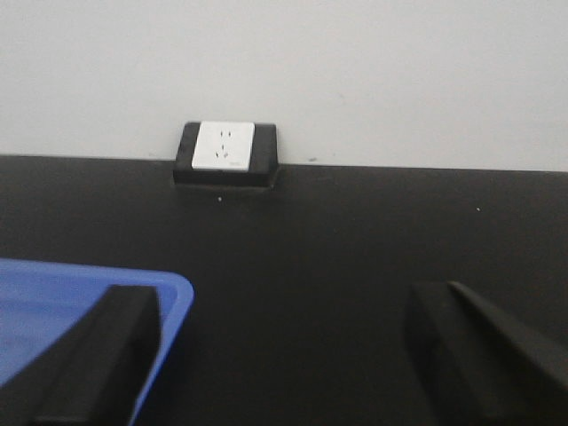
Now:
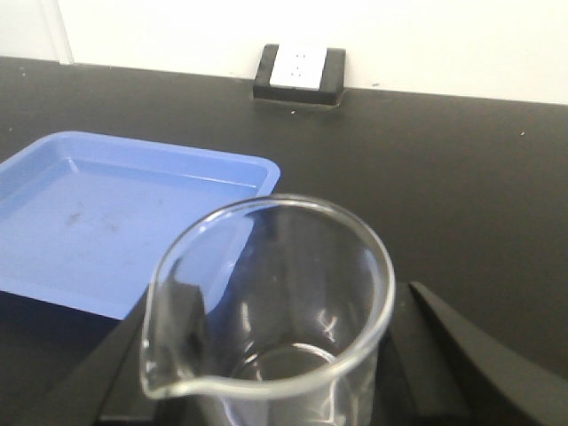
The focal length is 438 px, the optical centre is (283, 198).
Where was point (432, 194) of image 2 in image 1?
[388, 303]
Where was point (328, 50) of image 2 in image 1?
[256, 125]
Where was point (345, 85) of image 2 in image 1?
[279, 162]
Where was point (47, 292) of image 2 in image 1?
out of view
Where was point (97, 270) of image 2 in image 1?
out of view
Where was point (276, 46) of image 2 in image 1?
[197, 124]
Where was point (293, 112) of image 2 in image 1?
[220, 199]
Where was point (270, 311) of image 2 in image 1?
out of view
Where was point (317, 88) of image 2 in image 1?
[246, 169]
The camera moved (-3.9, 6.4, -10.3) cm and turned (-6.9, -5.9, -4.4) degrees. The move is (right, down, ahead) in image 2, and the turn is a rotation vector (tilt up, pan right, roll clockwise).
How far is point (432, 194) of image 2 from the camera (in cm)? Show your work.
Match in image 1: (388, 303)
Lens distortion: small
Without the rotation = (388, 303) rotated by (6.9, 5.9, 4.4) degrees = (428, 260)
Shift in y = 260 - 194 = 66 px
Pixels from centre = 260 - 198 = 62 px
Depth = (focal length * move down - pixels from centre * move ahead) / shift = (438 * 6.4 - 62 * (-10.3)) / 66 = (2803.2 - (-638.6)) / 66 = 3441.8 / 66 = 52.1 cm
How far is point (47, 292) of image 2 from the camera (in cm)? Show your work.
Match in image 1: out of view, so can't triangulate
Estimated depth ≈ 36.6 cm
